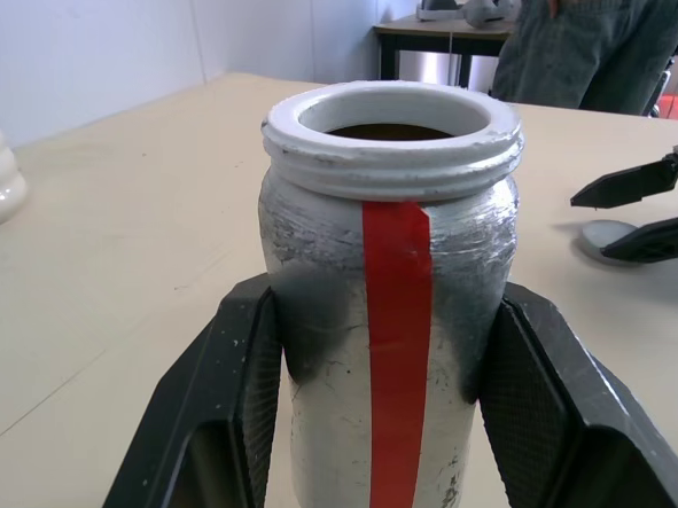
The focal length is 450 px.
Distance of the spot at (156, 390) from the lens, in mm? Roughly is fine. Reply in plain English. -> The spot at (156, 390) is at a depth of 64 mm.
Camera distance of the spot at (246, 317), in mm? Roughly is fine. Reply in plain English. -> From where the picture was taken, the spot at (246, 317) is about 73 mm away.
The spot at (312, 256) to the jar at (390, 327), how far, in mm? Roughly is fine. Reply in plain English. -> From the spot at (312, 256) to the jar at (390, 327) it is 16 mm.
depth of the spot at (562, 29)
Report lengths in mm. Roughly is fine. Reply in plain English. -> The camera's distance to the spot at (562, 29) comes out to 874 mm.
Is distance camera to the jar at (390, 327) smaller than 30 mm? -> No.
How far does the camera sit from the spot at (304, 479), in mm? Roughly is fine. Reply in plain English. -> From where the picture was taken, the spot at (304, 479) is about 97 mm away.
